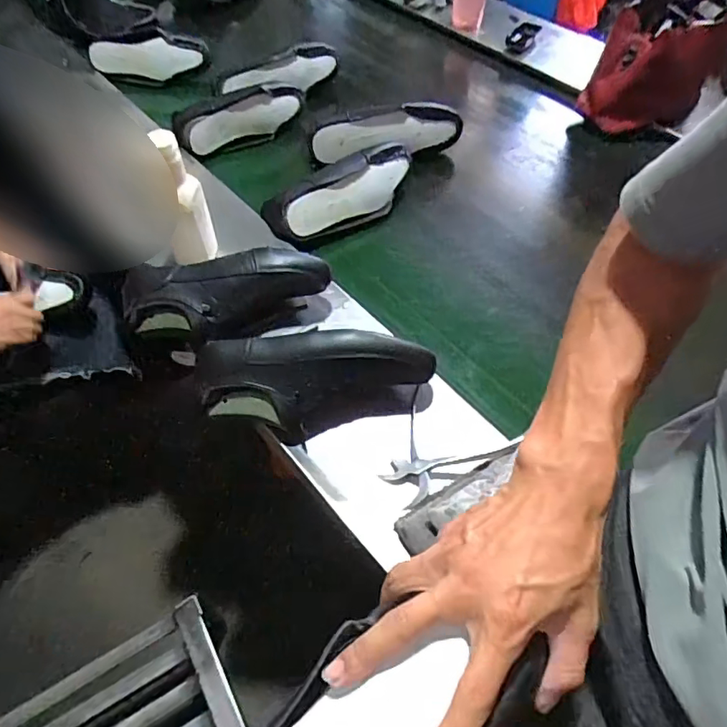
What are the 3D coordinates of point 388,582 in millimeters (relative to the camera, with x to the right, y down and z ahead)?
(17, 151, 367)

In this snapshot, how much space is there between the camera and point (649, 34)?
99.5cm

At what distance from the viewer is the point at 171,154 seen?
2.226ft

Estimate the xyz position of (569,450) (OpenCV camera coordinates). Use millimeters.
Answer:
(131, 55, 341)

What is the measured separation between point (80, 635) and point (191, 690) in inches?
22.65

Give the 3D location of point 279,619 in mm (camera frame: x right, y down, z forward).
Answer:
(-181, 549, 1132)

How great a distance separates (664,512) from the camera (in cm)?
35.5

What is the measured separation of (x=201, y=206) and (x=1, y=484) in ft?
2.81

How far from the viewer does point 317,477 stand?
2.172 feet

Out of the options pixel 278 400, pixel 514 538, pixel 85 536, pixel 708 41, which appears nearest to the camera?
pixel 514 538

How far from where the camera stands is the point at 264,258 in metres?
0.71

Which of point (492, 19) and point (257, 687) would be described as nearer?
point (257, 687)

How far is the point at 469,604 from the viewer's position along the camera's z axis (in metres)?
0.32

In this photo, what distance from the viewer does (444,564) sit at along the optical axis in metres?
0.34

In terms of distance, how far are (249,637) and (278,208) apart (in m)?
0.85

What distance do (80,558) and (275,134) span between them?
1.11 m

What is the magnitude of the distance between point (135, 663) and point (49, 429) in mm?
485

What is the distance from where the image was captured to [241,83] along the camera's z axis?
1038mm

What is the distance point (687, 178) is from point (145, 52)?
1190 mm

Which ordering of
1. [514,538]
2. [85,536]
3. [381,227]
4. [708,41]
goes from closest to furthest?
[514,538], [381,227], [708,41], [85,536]

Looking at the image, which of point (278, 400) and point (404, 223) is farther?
point (404, 223)

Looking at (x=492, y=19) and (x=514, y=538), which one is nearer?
(x=514, y=538)

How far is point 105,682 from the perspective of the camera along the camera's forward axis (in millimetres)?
909
